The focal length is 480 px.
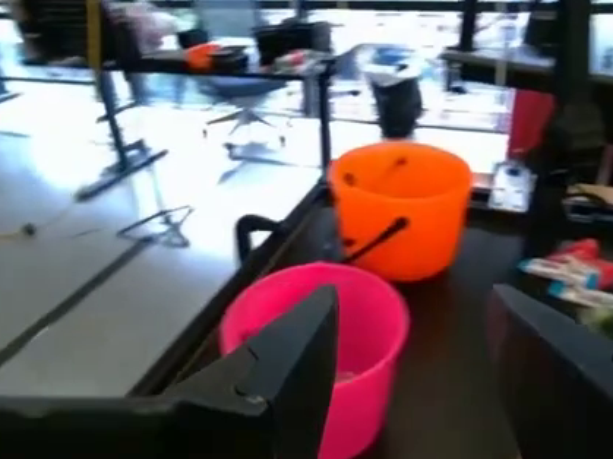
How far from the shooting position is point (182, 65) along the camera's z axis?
2136 millimetres

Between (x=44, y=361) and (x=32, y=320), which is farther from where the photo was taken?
(x=32, y=320)

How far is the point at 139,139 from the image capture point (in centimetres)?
326.1

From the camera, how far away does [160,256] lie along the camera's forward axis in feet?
7.450

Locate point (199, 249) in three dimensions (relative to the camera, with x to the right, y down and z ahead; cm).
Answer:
(-49.5, 9.3, 229.6)

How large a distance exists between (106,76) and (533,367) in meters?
3.071

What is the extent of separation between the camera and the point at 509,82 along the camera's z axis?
0.991m

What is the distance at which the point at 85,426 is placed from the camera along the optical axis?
1.50 inches

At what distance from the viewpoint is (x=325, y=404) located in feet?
0.302

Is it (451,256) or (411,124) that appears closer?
(451,256)

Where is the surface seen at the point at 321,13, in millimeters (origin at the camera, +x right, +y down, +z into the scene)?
(109, -1508, 3307)

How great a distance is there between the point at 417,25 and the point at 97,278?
8.206 ft

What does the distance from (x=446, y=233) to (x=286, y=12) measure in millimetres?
3232

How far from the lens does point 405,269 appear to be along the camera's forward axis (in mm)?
561

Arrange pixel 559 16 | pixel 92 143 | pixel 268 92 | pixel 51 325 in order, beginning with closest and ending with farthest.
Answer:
1. pixel 559 16
2. pixel 51 325
3. pixel 268 92
4. pixel 92 143

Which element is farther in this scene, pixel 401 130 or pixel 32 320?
pixel 401 130

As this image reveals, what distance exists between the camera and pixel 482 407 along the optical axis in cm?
42.5

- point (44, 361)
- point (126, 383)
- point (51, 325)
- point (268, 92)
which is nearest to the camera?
point (126, 383)

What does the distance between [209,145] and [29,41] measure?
128.7cm

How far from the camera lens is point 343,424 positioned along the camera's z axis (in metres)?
0.359

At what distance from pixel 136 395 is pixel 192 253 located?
6.046ft

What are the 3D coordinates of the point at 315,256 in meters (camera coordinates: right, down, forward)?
(0.014, 0.037, 0.658)

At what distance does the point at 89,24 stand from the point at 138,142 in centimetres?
113.9
